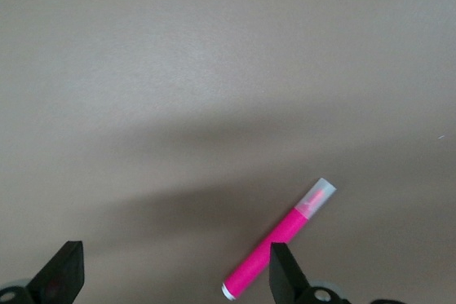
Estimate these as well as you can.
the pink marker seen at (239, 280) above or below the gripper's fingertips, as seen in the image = below
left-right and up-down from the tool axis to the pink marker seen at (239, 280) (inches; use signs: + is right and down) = [1.8, 3.0]
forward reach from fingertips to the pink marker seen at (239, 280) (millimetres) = 99
